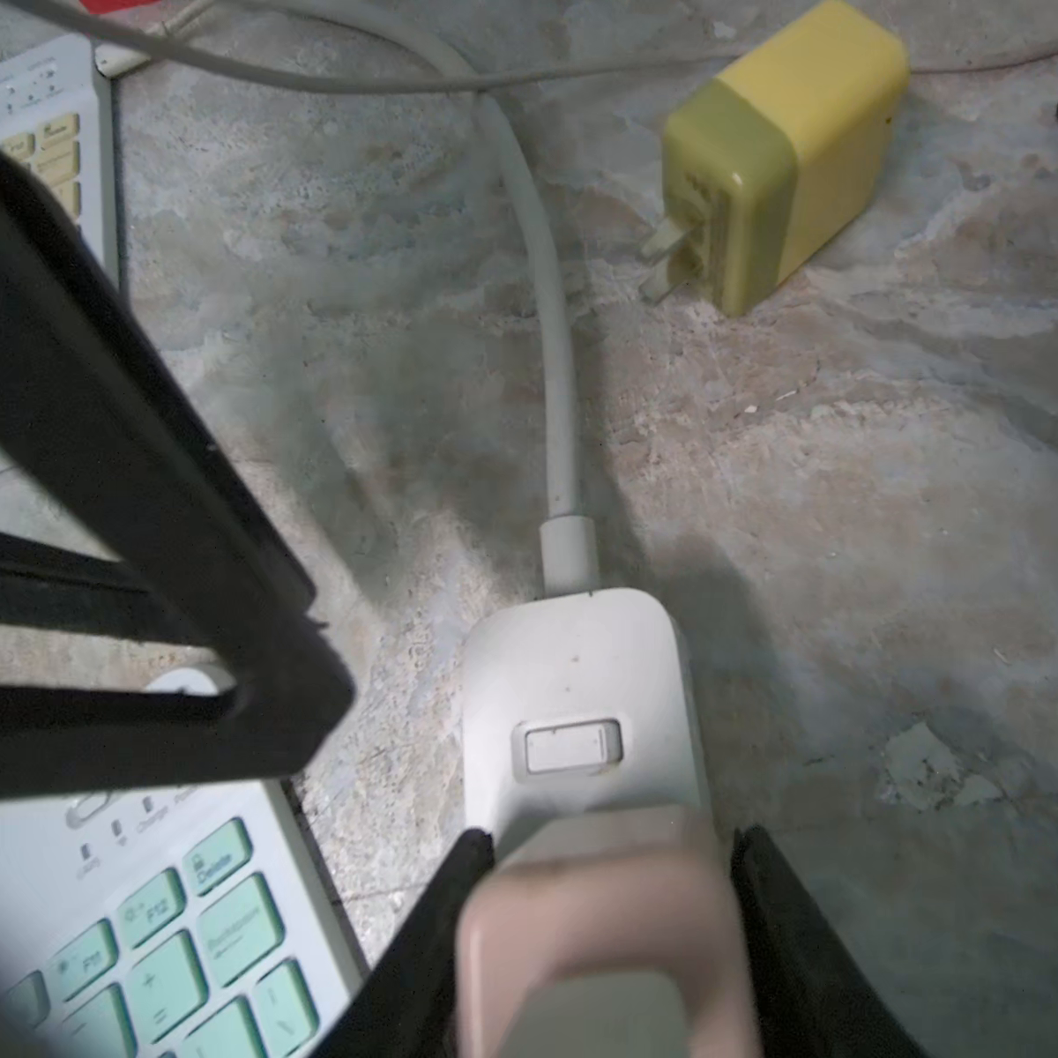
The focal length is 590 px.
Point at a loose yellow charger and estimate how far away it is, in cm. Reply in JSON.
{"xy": [784, 151], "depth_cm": 11.5}
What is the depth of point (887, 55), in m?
0.117
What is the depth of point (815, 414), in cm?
13.5
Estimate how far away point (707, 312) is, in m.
0.145
